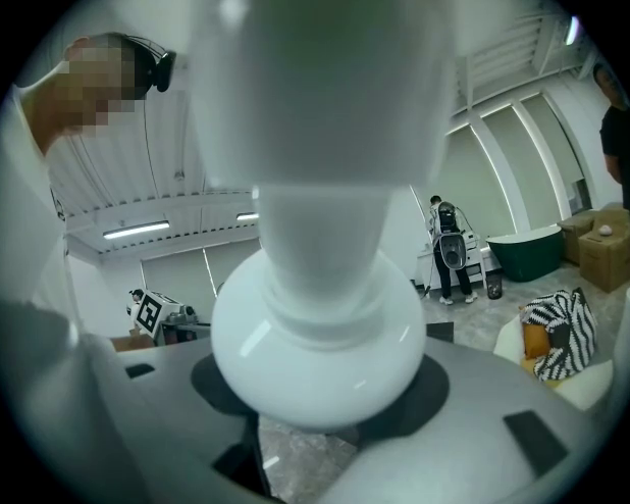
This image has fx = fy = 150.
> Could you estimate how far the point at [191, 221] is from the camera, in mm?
That's 2851 mm.
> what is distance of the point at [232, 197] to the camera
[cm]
251.4 cm.
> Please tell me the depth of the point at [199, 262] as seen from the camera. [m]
I'd say 3.641 m.
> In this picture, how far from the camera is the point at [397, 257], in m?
The camera is 2.954 m from the point at [397, 257].
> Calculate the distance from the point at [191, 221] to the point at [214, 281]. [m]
Roughly 1.722 m in a straight line.
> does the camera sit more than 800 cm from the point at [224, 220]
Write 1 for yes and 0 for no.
0
